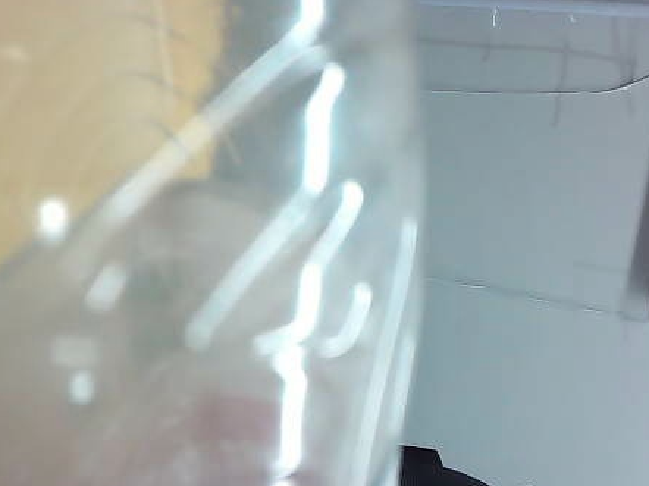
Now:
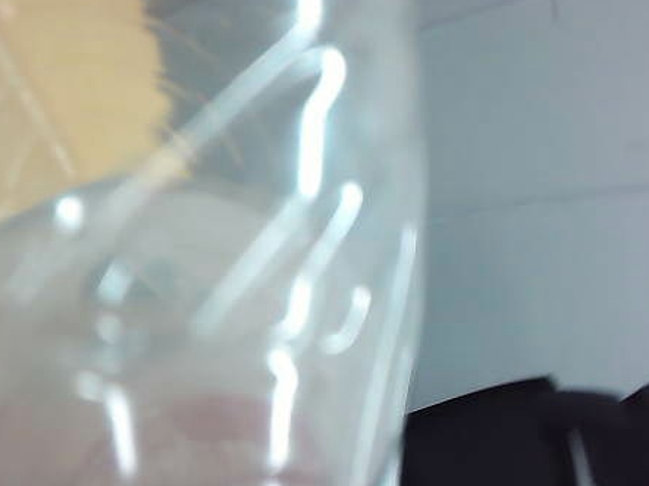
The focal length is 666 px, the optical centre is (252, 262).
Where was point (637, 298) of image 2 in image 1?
[536, 402]
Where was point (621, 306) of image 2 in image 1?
[519, 404]
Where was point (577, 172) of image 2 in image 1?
[523, 270]
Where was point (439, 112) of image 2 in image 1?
[421, 170]
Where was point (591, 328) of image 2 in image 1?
[485, 415]
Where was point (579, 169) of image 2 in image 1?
[525, 268]
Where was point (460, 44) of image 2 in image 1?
[461, 115]
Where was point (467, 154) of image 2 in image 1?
[432, 219]
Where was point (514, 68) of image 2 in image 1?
[501, 155]
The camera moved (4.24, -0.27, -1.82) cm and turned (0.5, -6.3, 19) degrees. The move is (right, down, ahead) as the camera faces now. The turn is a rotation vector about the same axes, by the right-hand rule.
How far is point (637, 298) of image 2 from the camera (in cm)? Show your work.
Same point in image 1: (536, 402)
Lens distortion: small
Without the rotation = (536, 402) rotated by (-0.5, 6.3, -19) degrees = (660, 298)
Disparity in x = 660 − 637 = 23 px
Pixels from centre = 660 − 252 = 408 px
Depth = (focal length × move right − pixels from centre × move ahead) ÷ disparity = (666 × 4.24 − 408 × (-1.82)) ÷ 23 = (2823.84 − (-742.56)) ÷ 23 = 3566.4 ÷ 23 = 155.1 cm
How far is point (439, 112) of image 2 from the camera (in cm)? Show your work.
Same point in image 1: (421, 170)
Lens distortion: small
Without the rotation = (421, 170) rotated by (-0.5, 6.3, -19) degrees = (460, 109)
Disparity in x = 460 − 439 = 21 px
Pixels from centre = 460 − 252 = 208 px
Depth = (focal length × move right − pixels from centre × move ahead) ÷ disparity = (666 × 4.24 − 208 × (-1.82)) ÷ 21 = (2823.84 − (-378.56)) ÷ 21 = 3202.4 ÷ 21 = 152.5 cm
